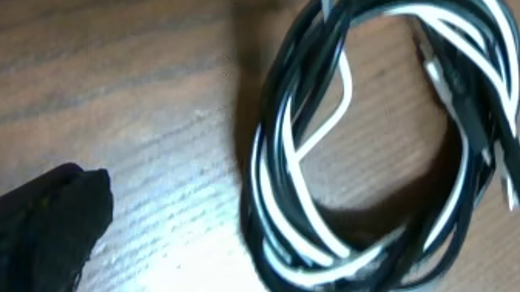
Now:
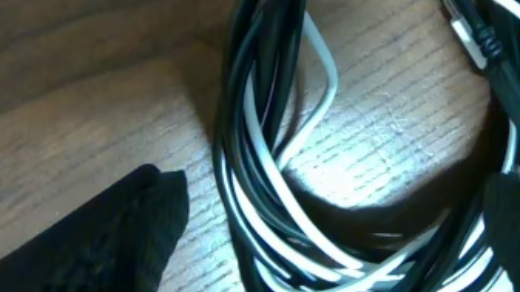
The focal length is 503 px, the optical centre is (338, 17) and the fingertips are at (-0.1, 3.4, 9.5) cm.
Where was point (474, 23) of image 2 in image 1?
[445, 66]
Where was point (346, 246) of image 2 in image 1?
[339, 237]
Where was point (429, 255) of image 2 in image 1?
[398, 249]
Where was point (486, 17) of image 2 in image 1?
[453, 62]
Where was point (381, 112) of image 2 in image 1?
[366, 131]
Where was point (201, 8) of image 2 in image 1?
[239, 35]
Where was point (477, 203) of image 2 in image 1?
[436, 207]
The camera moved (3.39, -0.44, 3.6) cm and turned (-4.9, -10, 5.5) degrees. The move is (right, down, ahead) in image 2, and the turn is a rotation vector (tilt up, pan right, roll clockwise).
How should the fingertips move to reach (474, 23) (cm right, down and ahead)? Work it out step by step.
Match in image 1: (445, 66)
Lens distortion: small
With the camera's turn undone = (445, 66) rotated by (4.9, 10, -5.5) degrees = (543, 9)
Disparity in x = 543 - 474 = 69 px
Pixels from centre = 543 - 338 = 205 px
Depth = (focal length * move right - pixels from centre * move ahead) / disparity = (503 * 3.39 - 205 * 3.6) / 69 = (1705.17 - 738) / 69 = 967.17 / 69 = 14.0 cm
Right of the camera = (x - centre x) * depth / focal length = (474 - 338) * 14.0 / 503 = 3.8 cm
Down from the camera = (y - centre y) * depth / focal length = (23 - 17) * 14.0 / 503 = 0.2 cm
Offset = (right, down, depth) - fingertips = (3.8, 0.2, 14.0) - (-0.1, 3.4, 9.5) = (3.9, -3.2, 4.5) cm
Between the fingers? no
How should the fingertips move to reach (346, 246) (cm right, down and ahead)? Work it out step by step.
Match in image 1: (339, 237)
Lens distortion: small
With the camera's turn undone = (339, 237) rotated by (4.9, 10, -5.5) degrees = (445, 186)
Disparity in x = 445 - 346 = 99 px
Pixels from centre = 445 - 338 = 107 px
Depth = (focal length * move right - pixels from centre * move ahead) / disparity = (503 * 3.39 - 107 * 3.6) / 99 = (1705.17 - 385.2) / 99 = 1319.97 / 99 = 13.3 cm
Right of the camera = (x - centre x) * depth / focal length = (346 - 338) * 13.3 / 503 = 0.2 cm
Down from the camera = (y - centre y) * depth / focal length = (246 - 17) * 13.3 / 503 = 6.1 cm
Offset = (right, down, depth) - fingertips = (0.2, 6.1, 13.3) - (-0.1, 3.4, 9.5) = (0.3, 2.7, 3.8) cm
Between the fingers? no
